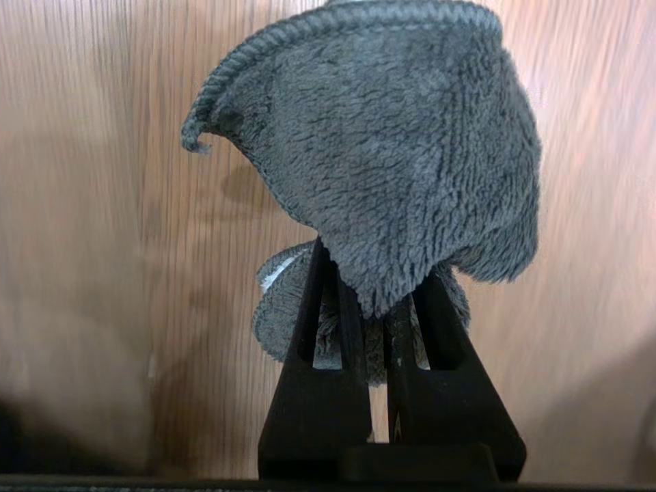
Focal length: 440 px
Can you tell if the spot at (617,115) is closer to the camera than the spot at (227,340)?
yes
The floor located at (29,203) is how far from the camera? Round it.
From the lens, the floor located at (29,203) is about 0.43 metres away.
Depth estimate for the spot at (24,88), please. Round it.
The distance between the lens and the spot at (24,88) is 0.39 metres.
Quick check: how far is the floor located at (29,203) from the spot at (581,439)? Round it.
The 3D distance between the floor located at (29,203) and the spot at (581,439) comes to 0.68 metres.
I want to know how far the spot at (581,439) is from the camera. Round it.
From the lens, the spot at (581,439) is about 0.54 metres away.
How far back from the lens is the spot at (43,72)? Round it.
The distance from the camera to the spot at (43,72) is 0.38 metres.
